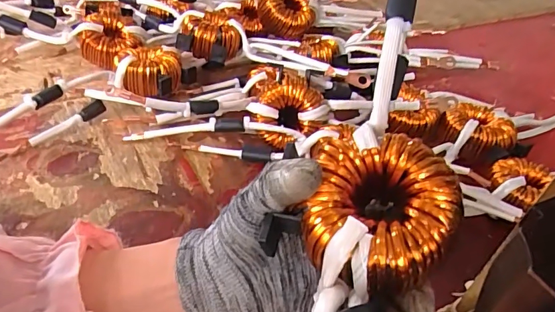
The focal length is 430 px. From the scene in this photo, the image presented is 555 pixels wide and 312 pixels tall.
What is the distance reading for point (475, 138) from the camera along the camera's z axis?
48.5cm

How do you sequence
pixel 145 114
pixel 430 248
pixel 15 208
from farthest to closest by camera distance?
pixel 145 114, pixel 15 208, pixel 430 248

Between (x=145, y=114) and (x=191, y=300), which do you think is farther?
(x=145, y=114)

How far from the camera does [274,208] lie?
21.7 cm

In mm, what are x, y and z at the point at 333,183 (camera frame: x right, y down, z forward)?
(27, 13, 216)

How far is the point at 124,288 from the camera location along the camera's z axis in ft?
0.860

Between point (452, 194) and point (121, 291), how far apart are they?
0.638 ft

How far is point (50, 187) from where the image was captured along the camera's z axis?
1.314 ft

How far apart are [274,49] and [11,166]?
314 millimetres

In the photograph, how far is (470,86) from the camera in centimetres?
64.0

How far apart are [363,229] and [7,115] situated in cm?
37.6

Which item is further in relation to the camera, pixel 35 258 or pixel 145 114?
pixel 145 114

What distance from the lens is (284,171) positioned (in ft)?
0.675

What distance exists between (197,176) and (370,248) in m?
0.274

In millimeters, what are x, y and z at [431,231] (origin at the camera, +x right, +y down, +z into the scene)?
(67, 33, 196)

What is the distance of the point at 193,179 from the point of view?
436 millimetres

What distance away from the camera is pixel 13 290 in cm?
25.4

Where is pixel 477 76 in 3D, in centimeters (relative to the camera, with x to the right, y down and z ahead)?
(28.7, -11.5, 64.0)

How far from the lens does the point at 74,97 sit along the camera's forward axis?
19.45 inches

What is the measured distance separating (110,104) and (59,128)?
61mm

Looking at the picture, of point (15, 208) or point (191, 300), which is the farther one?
point (15, 208)

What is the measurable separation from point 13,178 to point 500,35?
780 millimetres

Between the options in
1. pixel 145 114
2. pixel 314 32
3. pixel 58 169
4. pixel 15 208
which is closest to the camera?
pixel 15 208
